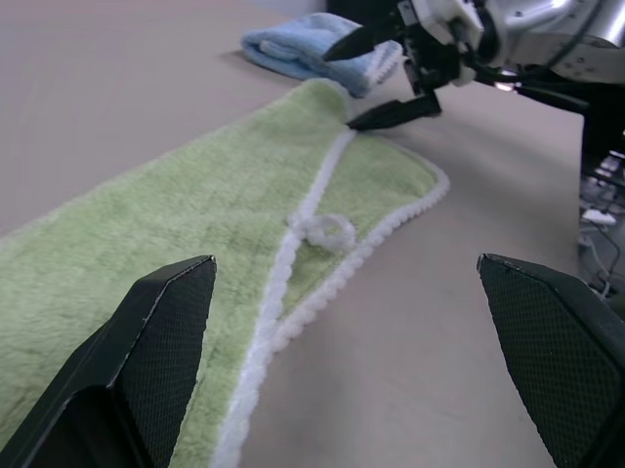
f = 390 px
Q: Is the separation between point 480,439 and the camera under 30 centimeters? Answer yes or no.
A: yes
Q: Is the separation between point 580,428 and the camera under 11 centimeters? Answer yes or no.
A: yes
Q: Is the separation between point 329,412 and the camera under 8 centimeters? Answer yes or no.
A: no
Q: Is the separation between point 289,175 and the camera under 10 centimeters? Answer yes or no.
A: no
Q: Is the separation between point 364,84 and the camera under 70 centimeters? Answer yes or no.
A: yes
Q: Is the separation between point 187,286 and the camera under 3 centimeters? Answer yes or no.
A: no
